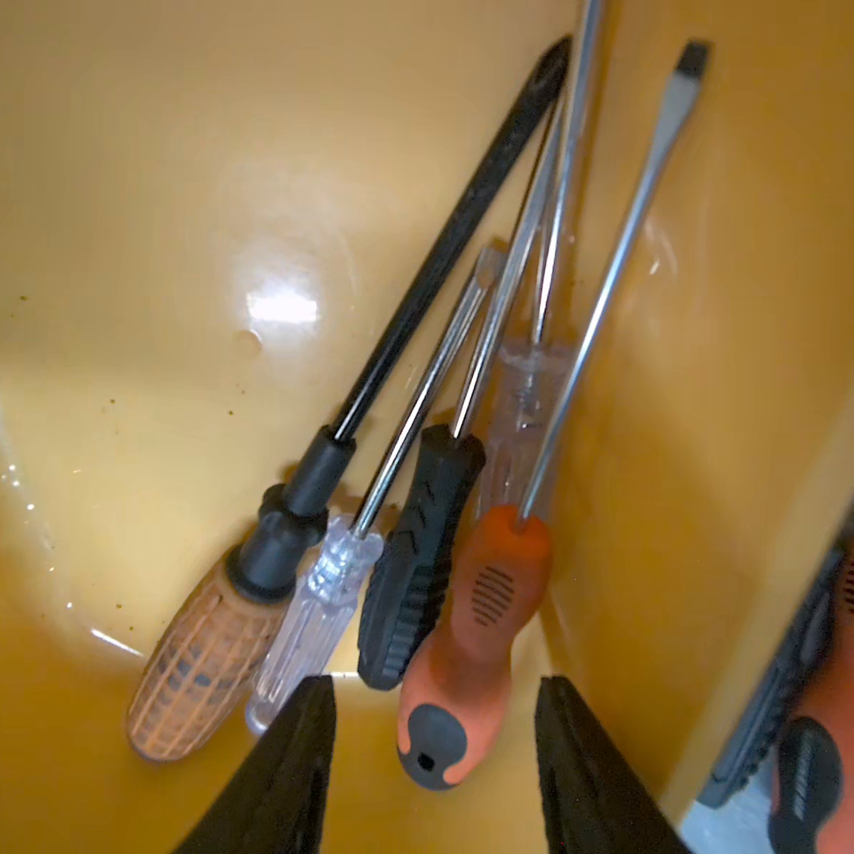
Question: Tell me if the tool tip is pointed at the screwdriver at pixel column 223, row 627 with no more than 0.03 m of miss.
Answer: no

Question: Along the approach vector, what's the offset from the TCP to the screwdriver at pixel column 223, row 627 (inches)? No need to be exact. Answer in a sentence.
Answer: Along the gripper's pointing direction, the screwdriver at pixel column 223, row 627 lies ahead of the fingertips by 1 in.

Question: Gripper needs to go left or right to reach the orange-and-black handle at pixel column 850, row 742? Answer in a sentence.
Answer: Relative to the end effector, the orange-and-black handle at pixel column 850, row 742 falls on the right.

